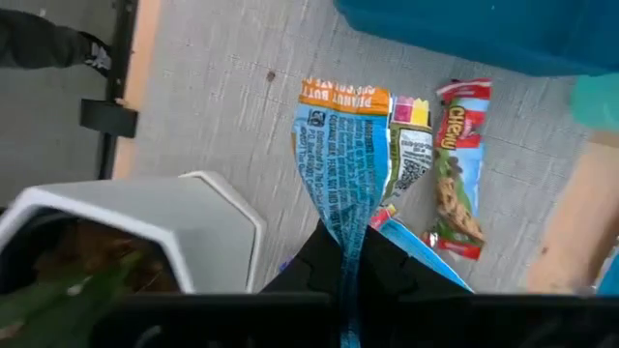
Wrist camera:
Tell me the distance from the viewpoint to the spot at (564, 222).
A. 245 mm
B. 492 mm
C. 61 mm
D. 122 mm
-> A
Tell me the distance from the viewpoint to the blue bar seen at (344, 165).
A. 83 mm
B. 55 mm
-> A
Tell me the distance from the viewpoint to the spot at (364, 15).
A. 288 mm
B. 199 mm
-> B
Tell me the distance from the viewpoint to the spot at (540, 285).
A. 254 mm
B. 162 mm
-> A
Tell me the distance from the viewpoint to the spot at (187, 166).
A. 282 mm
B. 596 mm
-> A
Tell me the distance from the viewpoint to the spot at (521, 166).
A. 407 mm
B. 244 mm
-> B
